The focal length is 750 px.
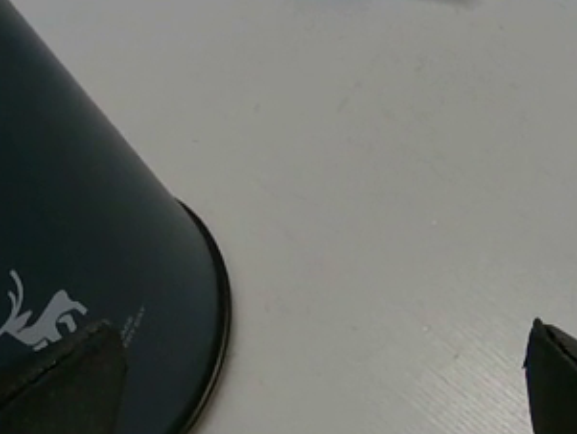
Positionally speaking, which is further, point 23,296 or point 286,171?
point 286,171

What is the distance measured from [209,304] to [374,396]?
11.3 centimetres

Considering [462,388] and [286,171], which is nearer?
[462,388]

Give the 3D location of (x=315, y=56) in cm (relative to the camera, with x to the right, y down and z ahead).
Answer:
(2.1, -12.0, 57.3)

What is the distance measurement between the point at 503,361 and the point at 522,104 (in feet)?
0.60

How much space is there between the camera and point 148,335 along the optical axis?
0.39 metres

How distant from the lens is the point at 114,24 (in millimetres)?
652

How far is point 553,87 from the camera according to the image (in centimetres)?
50.1

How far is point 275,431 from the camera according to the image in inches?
17.24

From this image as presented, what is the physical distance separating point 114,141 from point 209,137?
187 mm

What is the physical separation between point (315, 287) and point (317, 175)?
0.08 metres

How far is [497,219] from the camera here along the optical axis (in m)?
0.46

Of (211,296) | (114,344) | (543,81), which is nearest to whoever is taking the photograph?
(114,344)

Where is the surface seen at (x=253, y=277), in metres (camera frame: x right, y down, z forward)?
(-0.022, 0.040, 0.493)

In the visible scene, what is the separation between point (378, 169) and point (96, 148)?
217 mm

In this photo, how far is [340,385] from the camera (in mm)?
441

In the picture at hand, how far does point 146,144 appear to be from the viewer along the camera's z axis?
57.5 cm

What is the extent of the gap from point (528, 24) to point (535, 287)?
20.6 centimetres

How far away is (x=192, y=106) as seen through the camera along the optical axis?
58.1cm

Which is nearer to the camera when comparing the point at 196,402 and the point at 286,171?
the point at 196,402

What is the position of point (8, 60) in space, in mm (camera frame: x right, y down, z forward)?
(-102, -57, 289)

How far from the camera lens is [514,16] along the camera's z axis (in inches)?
21.23

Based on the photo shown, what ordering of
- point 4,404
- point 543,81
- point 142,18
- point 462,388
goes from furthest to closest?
point 142,18, point 543,81, point 462,388, point 4,404
